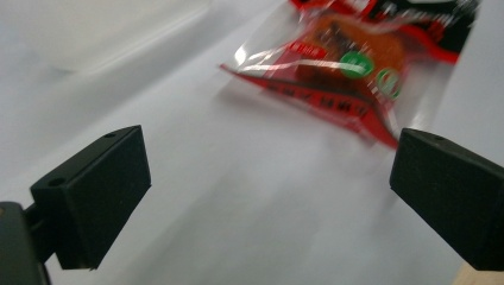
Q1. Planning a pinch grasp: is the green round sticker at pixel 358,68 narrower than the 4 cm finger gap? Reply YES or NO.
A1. YES

